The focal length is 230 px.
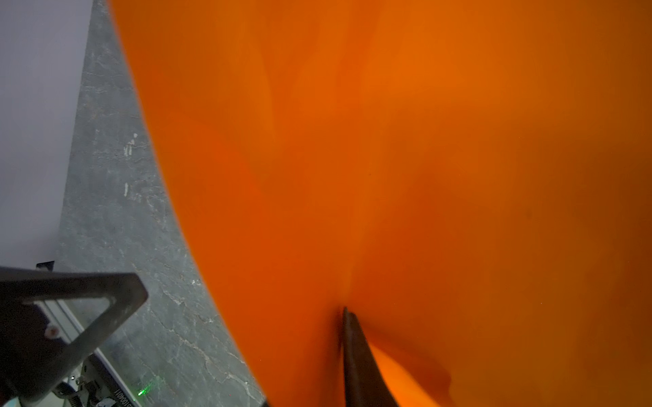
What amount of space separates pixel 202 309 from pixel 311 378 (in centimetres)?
22.0

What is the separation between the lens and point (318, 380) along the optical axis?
0.085m

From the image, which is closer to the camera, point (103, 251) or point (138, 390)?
point (138, 390)

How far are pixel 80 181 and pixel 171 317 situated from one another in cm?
26.4

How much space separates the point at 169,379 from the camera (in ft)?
0.915

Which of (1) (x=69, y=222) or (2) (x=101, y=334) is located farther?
(1) (x=69, y=222)

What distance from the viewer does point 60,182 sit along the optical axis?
14.88 inches

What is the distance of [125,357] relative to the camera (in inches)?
12.55

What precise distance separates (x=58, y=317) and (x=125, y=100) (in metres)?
0.386

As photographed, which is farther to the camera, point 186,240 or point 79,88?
point 79,88

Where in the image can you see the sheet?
[388, 141]

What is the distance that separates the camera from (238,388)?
23.3cm

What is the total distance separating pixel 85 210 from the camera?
1.155 feet

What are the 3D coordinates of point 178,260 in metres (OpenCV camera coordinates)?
(-0.175, 0.070, 0.266)

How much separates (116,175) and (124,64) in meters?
0.138

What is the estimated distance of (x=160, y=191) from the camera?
27.6 centimetres

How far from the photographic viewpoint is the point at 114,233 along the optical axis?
320 millimetres

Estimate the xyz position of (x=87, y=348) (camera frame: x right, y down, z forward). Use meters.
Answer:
(-0.123, 0.073, 0.116)
